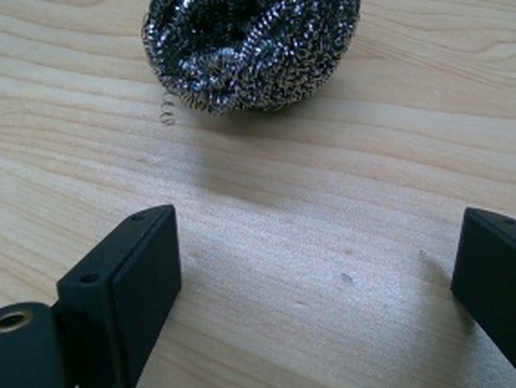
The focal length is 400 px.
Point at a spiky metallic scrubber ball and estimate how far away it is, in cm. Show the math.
Position in the image: (245, 55)
Opposite edges: (149, 57), (339, 57)
Size in the image = 339 - 149 = 190 px
Physical size ~ 4.8 cm
Depth = focal length * physical size / size in the image = 400 * 4.8 / 190 = 10.1 cm
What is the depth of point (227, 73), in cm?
9.5
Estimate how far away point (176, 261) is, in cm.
10.1
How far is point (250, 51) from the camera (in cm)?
9.2
